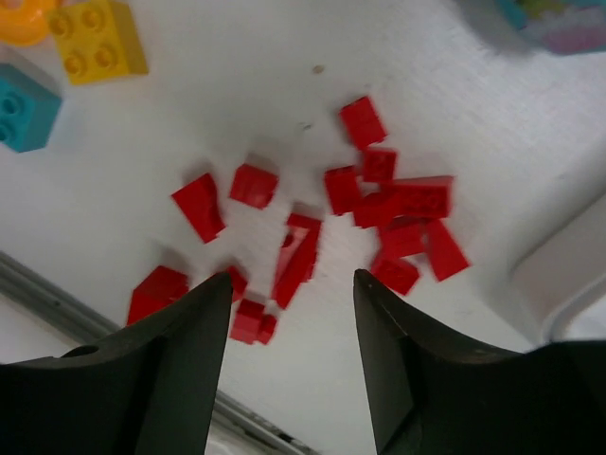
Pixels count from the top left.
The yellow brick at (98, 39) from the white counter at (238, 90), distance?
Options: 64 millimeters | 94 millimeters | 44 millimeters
64 millimeters
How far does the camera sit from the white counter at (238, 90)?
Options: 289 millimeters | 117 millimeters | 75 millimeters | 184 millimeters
184 millimeters
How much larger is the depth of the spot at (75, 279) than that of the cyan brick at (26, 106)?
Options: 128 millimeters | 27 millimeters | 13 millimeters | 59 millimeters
59 millimeters
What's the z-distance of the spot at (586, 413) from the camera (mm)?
31 millimeters
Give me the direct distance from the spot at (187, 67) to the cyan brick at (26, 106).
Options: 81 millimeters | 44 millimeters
81 millimeters
